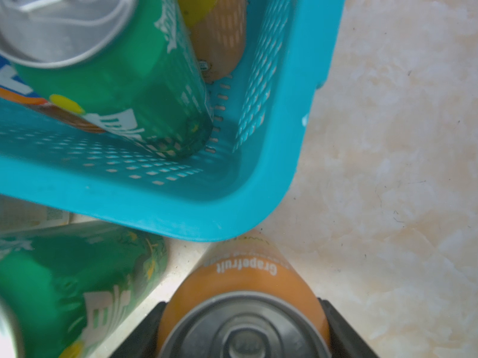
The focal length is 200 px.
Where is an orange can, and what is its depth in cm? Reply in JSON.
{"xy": [244, 308], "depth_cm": 6.5}
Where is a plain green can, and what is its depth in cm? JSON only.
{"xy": [57, 282], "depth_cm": 7.9}
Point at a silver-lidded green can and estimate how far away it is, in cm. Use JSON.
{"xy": [102, 56], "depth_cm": 6.1}
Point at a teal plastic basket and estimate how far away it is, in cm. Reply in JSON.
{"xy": [202, 198], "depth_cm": 7.6}
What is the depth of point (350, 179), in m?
0.17
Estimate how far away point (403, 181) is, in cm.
17.1
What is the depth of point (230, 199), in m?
0.07
